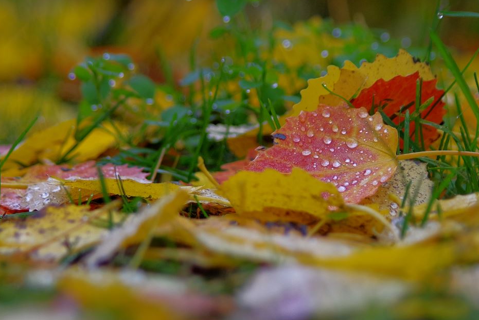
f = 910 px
Q: Width across the red leaf located at (335,150), please. A rough figure will do.
A: 42mm
Q: Can you measure the red leaf located at (335,150) to the fallen leaf located at (52,189)? A rough figure will do.
A: 94mm
Q: What's the depth of the red leaf located at (335,150) in this frame? A rough figure will do.
A: 291mm
